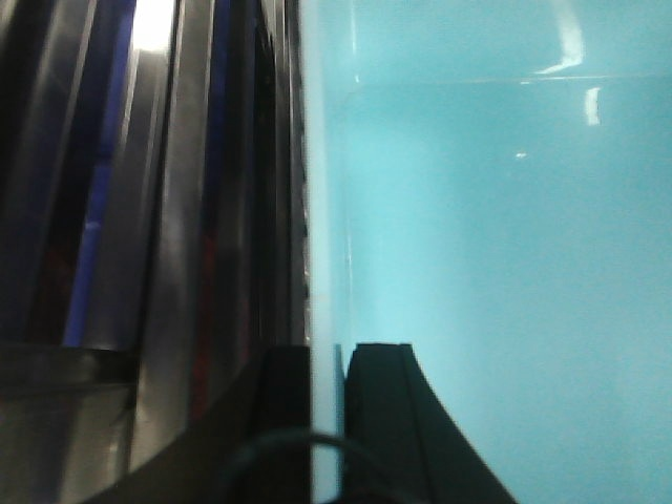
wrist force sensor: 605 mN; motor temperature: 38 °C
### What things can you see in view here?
A shiny light blue surface, dark metallic-looking bars, dark gripper parts

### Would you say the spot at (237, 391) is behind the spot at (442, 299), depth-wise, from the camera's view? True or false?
False.

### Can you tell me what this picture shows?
It is a blurry close-up of a smooth, shiny light blue surface with a pale edge on the right, dark metallic-looking vertical bars on the left, and dark gripper parts at the bottom.

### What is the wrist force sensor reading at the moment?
605 mN

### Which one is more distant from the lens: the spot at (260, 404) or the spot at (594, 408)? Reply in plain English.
The spot at (594, 408) is further.

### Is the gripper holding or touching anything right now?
The dark gripper parts are right by the edge of the light blue object, but it's not clear whether they are gripping it.

